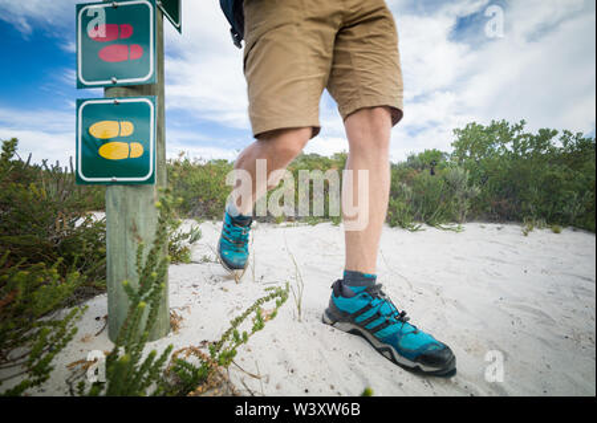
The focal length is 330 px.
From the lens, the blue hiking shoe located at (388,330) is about 27.2 inches away.
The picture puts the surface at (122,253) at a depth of 24.0 inches.
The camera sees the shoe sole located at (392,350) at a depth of 26.4 inches.
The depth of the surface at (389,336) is 27.0 inches.
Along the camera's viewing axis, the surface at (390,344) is 26.7 inches out.
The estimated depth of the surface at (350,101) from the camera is 30.2 inches.
